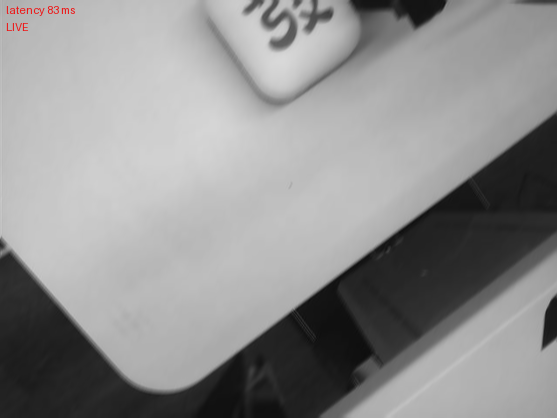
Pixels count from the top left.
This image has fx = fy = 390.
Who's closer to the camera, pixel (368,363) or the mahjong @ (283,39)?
the mahjong @ (283,39)
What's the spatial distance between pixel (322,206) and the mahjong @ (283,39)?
approx. 140 millimeters
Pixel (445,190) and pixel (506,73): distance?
approx. 116 millimeters
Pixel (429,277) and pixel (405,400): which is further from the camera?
pixel (429,277)
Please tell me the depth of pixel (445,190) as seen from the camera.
approx. 358 millimeters
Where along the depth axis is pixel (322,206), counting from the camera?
approx. 346 millimeters
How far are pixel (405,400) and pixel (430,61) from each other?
approx. 276 millimeters
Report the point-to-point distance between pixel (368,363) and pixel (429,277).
approx. 371 millimeters
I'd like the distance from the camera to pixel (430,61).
approx. 346 millimeters
